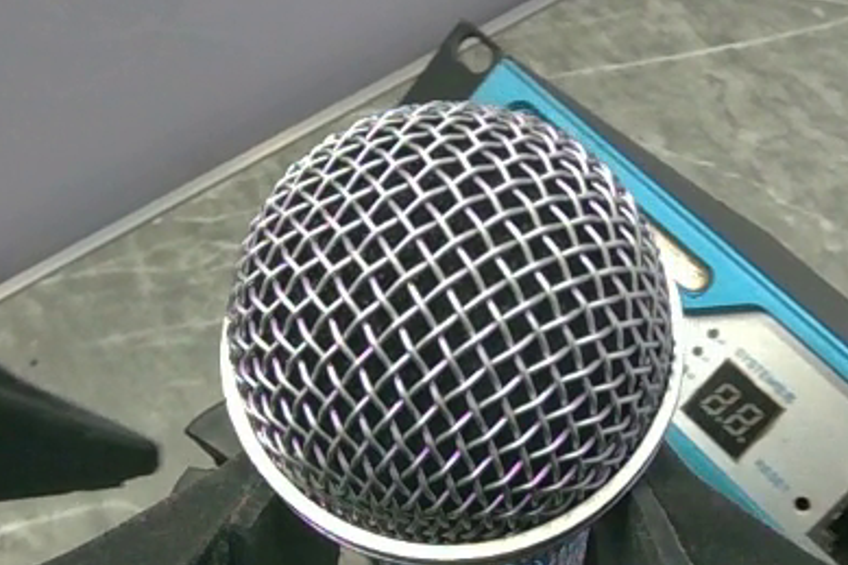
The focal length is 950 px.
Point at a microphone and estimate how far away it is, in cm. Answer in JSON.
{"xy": [450, 328], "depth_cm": 9.6}
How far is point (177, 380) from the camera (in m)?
0.521
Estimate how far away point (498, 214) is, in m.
0.099
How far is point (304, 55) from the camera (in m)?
0.592
